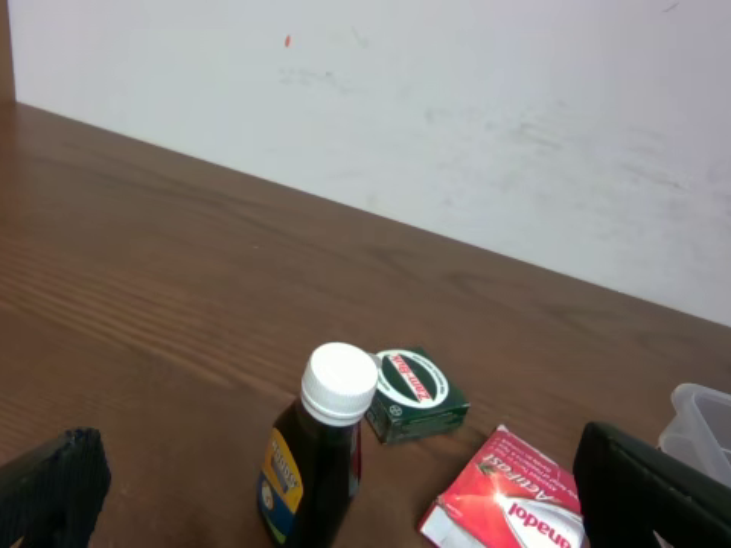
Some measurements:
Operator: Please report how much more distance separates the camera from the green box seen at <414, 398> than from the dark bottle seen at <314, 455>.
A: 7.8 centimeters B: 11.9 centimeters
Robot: B: 11.9 centimeters
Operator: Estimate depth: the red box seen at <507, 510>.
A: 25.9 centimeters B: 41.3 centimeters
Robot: A: 25.9 centimeters
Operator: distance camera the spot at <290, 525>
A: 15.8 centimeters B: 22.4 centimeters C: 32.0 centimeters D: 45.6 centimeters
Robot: B: 22.4 centimeters
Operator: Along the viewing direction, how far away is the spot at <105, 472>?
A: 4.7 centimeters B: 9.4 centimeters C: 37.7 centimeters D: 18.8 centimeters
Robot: B: 9.4 centimeters
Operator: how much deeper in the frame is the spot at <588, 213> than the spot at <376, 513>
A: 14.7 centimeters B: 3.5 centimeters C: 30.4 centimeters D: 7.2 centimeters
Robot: C: 30.4 centimeters
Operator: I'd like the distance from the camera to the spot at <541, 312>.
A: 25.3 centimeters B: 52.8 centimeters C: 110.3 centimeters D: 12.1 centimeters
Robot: B: 52.8 centimeters
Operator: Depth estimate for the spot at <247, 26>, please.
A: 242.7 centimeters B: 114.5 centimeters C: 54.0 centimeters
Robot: C: 54.0 centimeters
